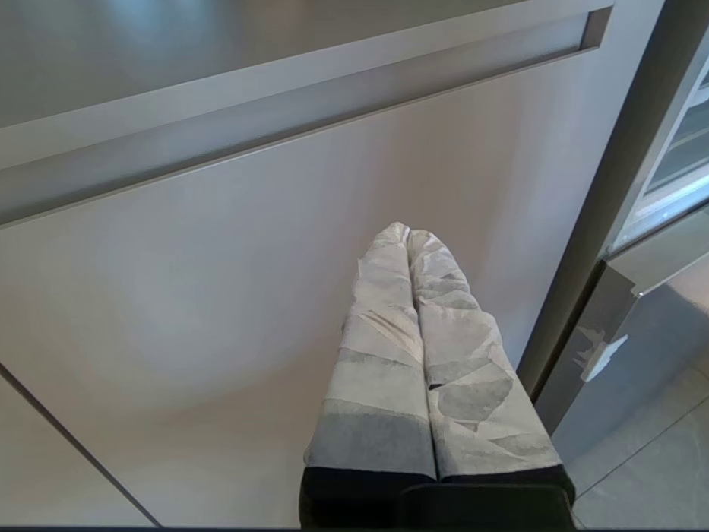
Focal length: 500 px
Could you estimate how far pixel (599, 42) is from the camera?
15.6 in from the camera.

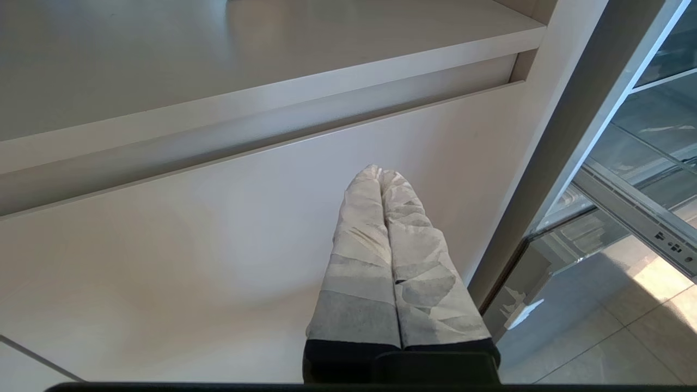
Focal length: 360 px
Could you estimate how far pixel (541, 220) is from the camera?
21.3 in from the camera.

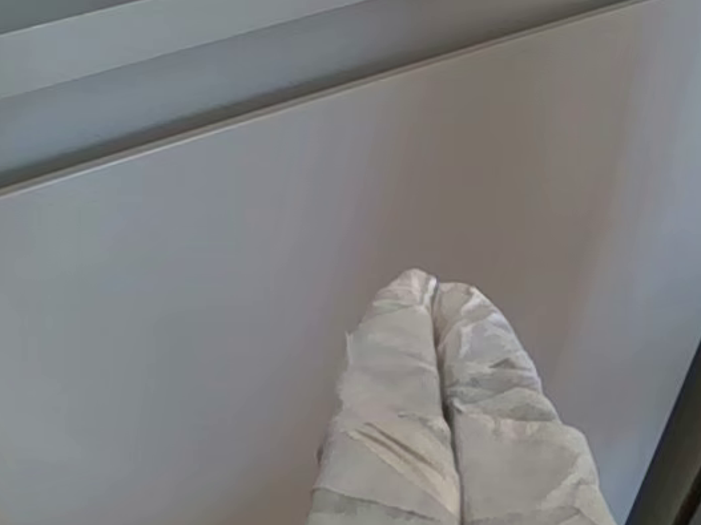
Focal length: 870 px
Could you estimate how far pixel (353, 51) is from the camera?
12.8 in from the camera.

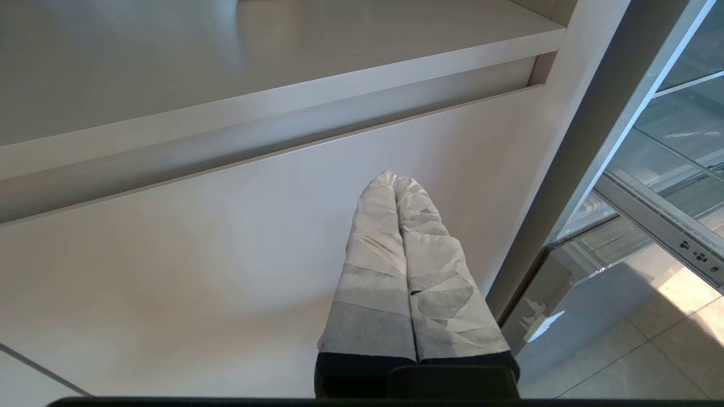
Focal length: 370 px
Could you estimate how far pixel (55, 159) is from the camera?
8.0 in from the camera.

